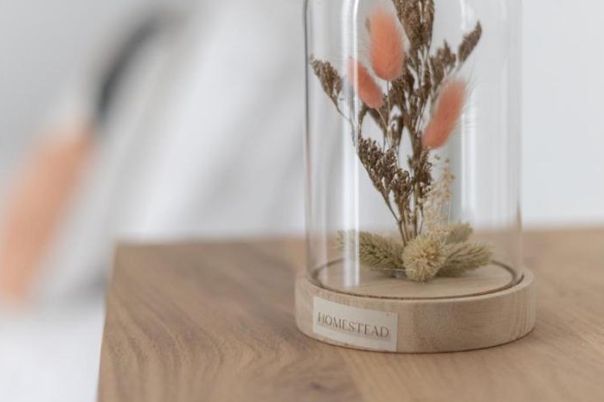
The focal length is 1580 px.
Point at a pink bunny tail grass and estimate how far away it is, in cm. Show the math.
Location: (385, 45)
Endpoints: (380, 8), (390, 80)
Span in pixels = sqrt((390 - 380)^2 + (80 - 8)^2) = 73 px
Actual span ≈ 3.1 cm
Distance = focal length * actual span / span in pixels = 1580 * 3.1 / 73 = 67.1 cm
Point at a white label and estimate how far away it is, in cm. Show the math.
Location: (356, 326)
Endpoints: (314, 314), (396, 336)
Span in pixels = sqrt((396 - 314)^2 + (336 - 314)^2) = 85 px
Actual span ≈ 3.5 cm
Distance = focal length * actual span / span in pixels = 1580 * 3.5 / 85 = 65.1 cm
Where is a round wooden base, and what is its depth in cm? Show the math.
Location: (415, 317)
Endpoints: (295, 317), (534, 317)
Span in pixels = 534 - 295 = 239 px
Actual span ≈ 9.8 cm
Distance = focal length * actual span / span in pixels = 1580 * 9.8 / 239 = 64.8 cm
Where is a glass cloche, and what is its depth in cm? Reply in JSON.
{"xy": [413, 118], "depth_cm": 67.3}
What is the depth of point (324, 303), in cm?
65.6
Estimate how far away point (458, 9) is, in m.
0.711
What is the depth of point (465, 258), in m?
0.681
